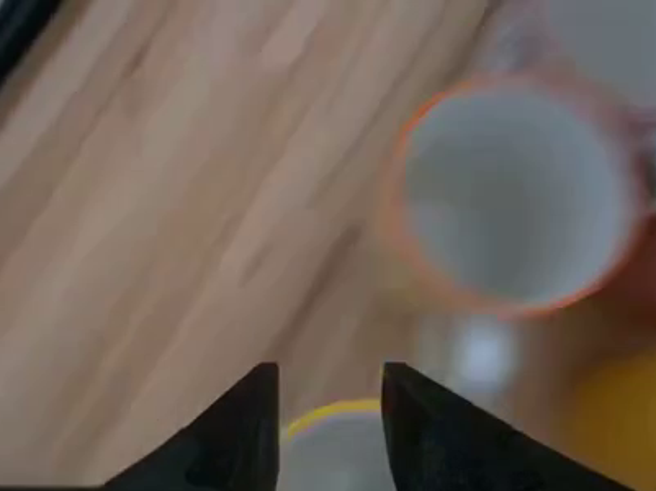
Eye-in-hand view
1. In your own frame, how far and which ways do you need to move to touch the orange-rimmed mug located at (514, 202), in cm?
In the end effector's own frame, reaching the orange-rimmed mug located at (514, 202) takes a move of 6.8 cm to the right, 2.4 cm up and 9.0 cm forward.
